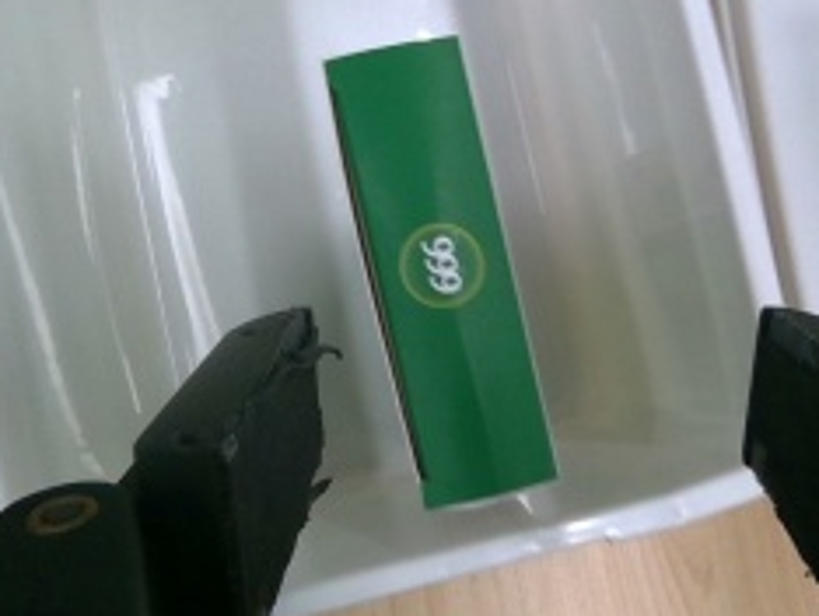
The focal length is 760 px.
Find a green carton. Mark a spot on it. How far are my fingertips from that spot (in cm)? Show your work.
Where the fingertips would meet: at (534, 365), depth ≈ 11.2 cm
Green carton: at (400, 92), depth ≈ 15.2 cm
Forward = object depth - fingertip depth = 15.2 - 11.2 = 4.0 cm
Right of the fingertips ≈ -2.4 cm
Down from the fingertips ≈ -5.2 cm
Distance = √(forward² + right² + down²) = √(4.0² + (-2.4)² + (-5.2)²) = 7.0 cm
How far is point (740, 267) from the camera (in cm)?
17.8
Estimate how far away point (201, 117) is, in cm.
28.5
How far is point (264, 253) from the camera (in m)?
0.28
